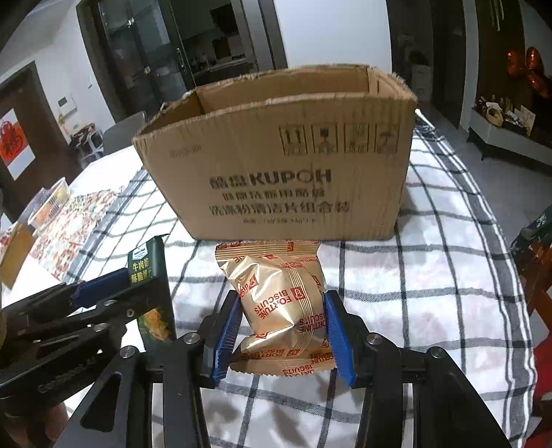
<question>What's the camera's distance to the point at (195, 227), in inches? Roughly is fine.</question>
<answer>I'd estimate 10 inches.</answer>
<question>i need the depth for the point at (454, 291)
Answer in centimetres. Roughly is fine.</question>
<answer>The camera is 16 centimetres from the point at (454, 291).</answer>
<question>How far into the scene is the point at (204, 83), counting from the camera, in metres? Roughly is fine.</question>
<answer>Depth: 2.84 metres.</answer>
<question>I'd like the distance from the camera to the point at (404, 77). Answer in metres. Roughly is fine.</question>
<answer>Close to 2.29 metres.</answer>
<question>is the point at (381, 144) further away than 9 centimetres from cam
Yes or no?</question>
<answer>Yes</answer>
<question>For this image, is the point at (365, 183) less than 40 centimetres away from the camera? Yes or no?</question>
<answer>Yes</answer>
